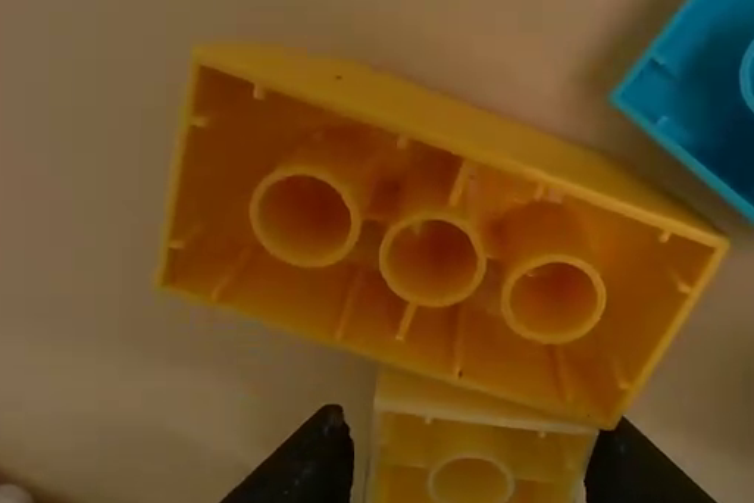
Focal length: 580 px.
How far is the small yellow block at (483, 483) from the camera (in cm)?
8.9
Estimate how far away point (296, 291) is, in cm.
7.6
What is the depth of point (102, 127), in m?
0.087
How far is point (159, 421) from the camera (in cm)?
11.5
